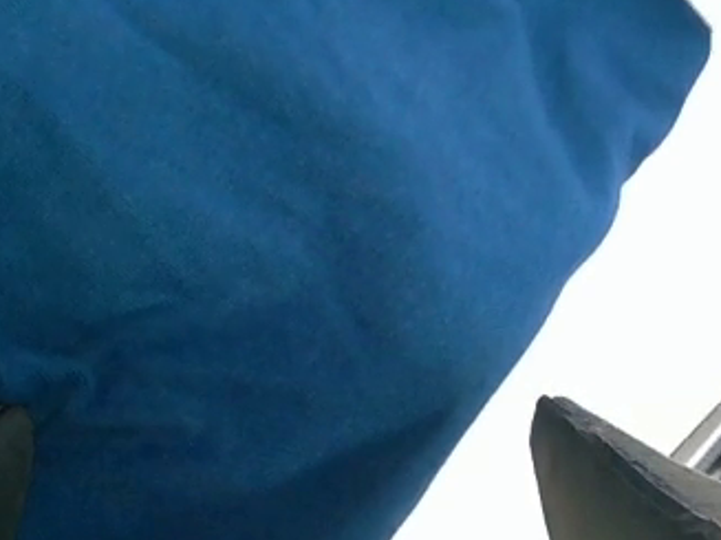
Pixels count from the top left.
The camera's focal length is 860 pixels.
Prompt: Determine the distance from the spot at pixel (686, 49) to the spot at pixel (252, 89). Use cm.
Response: Somewhere around 15.7 centimeters.

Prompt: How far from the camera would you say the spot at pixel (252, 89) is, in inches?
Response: The depth is 6.2 inches.

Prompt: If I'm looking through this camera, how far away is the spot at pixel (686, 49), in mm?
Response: Somewhere near 259 millimeters.

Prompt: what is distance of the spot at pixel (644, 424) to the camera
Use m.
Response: 0.340 meters from the camera.

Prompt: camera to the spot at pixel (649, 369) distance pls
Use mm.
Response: Depth: 340 millimeters.

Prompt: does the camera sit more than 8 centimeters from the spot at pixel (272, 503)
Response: yes

